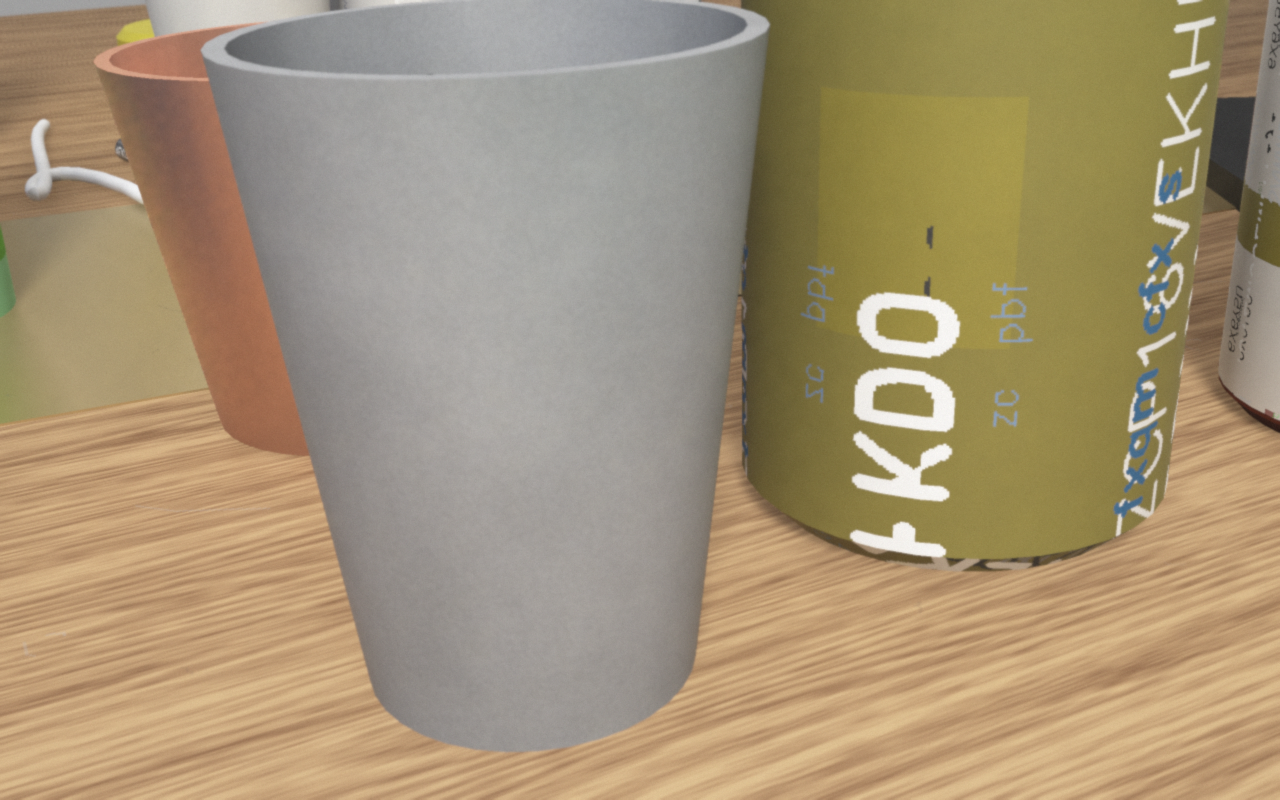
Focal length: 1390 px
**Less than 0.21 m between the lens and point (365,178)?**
Yep.

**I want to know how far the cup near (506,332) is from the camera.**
0.173 m.

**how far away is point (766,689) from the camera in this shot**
0.220 m.

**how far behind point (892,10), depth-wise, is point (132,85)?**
0.057 m.

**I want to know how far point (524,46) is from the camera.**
0.228 m.

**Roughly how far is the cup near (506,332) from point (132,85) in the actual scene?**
0.138 m.

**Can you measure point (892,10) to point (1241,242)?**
0.133 m.

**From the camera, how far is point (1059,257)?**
0.223 m.

